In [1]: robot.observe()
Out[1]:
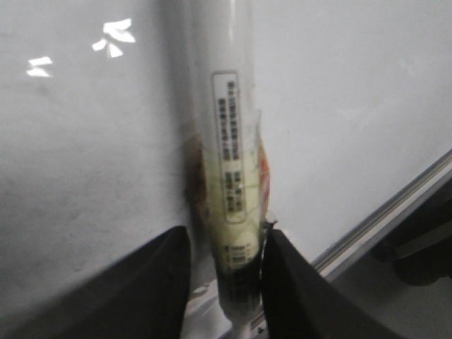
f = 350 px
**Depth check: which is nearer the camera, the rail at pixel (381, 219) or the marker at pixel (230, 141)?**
The marker

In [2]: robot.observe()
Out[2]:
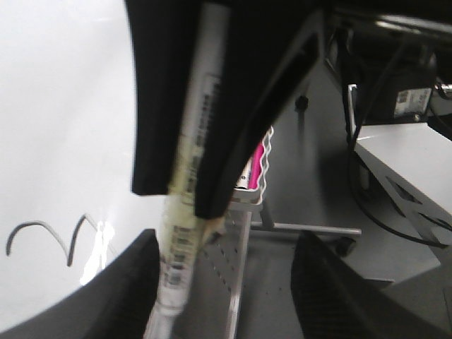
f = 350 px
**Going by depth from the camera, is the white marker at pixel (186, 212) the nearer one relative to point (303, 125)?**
Yes

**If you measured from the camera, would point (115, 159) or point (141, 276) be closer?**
Point (141, 276)

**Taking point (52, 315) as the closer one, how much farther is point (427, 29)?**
~0.031 meters

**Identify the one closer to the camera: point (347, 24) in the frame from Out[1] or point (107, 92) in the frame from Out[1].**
Point (107, 92) in the frame from Out[1]

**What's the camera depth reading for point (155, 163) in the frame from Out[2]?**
~0.110 meters

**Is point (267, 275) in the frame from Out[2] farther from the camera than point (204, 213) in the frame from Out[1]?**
Yes

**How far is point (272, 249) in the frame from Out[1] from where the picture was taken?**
~0.100 meters

